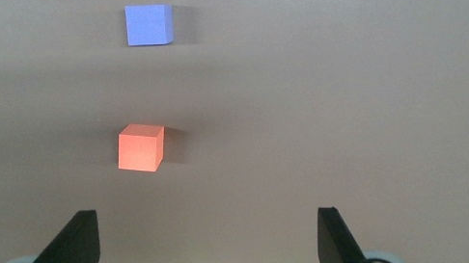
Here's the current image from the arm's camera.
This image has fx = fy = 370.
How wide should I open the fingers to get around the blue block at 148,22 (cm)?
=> About 6.9cm.
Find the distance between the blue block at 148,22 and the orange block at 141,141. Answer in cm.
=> About 19.1cm.
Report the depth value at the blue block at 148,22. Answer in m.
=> About 0.566m.
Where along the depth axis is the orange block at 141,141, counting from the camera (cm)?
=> About 60.4cm.
